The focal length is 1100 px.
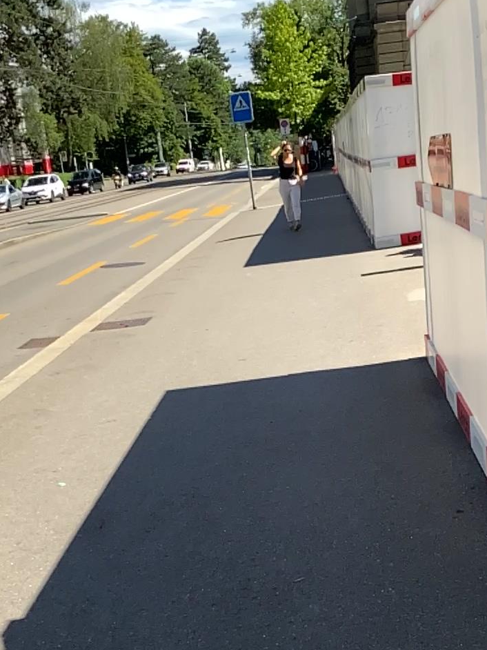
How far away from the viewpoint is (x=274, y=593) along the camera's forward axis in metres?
3.56

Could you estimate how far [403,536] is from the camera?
3.94 metres

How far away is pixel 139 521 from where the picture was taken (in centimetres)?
445

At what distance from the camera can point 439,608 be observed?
3.29m

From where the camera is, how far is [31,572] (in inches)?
179
